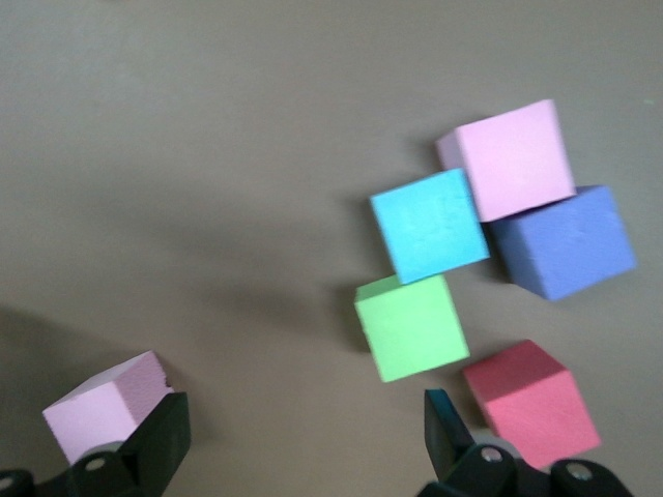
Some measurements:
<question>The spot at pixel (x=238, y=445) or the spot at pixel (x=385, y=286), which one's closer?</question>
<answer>The spot at pixel (x=385, y=286), it seems.</answer>
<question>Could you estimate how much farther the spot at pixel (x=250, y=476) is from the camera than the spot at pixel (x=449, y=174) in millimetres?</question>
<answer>The spot at pixel (x=250, y=476) is 94 mm farther back.</answer>
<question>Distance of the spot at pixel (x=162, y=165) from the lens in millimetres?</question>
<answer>The depth is 322 mm.</answer>
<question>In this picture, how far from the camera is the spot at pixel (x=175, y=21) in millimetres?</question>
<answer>The camera is 308 mm from the spot at pixel (x=175, y=21).</answer>
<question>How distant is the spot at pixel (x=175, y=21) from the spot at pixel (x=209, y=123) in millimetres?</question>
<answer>Close to 82 mm.</answer>
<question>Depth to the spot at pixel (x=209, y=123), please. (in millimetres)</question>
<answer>Around 316 mm.</answer>
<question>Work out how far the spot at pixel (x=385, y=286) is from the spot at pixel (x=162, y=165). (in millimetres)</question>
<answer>roughly 202 mm</answer>
